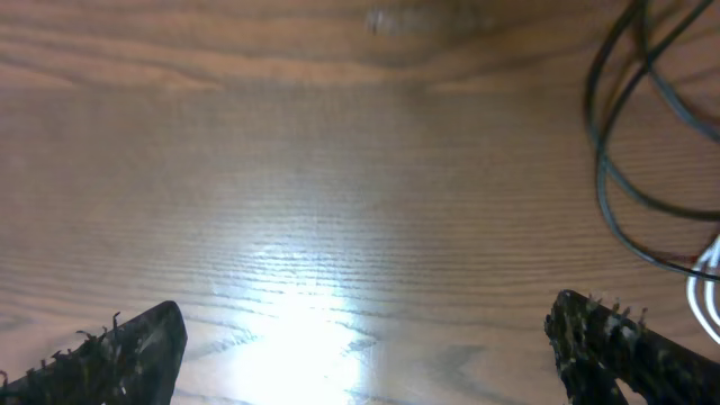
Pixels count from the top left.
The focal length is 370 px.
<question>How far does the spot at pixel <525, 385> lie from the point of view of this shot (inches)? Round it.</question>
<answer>about 10 in</answer>
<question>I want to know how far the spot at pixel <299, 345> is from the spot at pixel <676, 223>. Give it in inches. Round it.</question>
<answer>about 11 in</answer>
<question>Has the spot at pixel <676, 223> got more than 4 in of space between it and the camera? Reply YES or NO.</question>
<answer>YES</answer>
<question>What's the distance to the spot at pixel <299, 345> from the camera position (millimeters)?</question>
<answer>about 274 mm</answer>
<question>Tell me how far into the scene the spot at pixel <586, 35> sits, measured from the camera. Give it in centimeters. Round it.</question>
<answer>about 23 cm</answer>
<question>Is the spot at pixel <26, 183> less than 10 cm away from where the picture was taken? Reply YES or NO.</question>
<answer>NO</answer>
